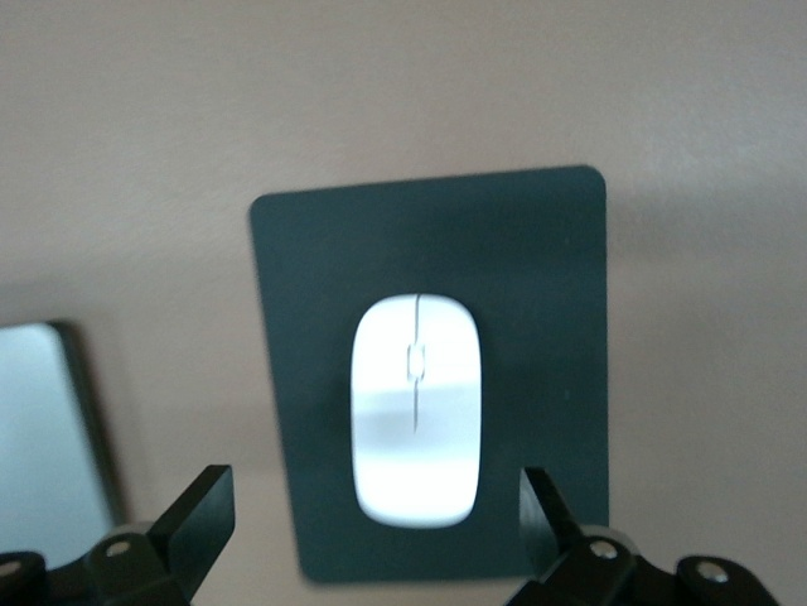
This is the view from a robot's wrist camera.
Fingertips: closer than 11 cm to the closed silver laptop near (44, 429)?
no
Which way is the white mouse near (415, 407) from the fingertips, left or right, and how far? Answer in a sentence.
My estimate is 1.4 cm to the right.
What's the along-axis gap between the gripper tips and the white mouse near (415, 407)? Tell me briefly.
About 4.8 cm along the axis.
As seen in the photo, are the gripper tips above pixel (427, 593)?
Yes.
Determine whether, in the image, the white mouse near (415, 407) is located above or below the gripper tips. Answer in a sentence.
In the image, the white mouse near (415, 407) is above the gripper tips.
